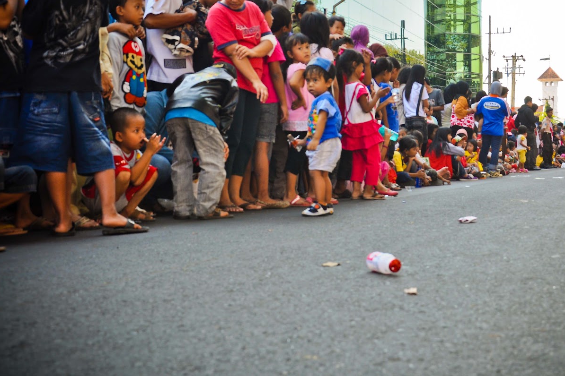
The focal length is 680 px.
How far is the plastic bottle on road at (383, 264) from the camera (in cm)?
335.9
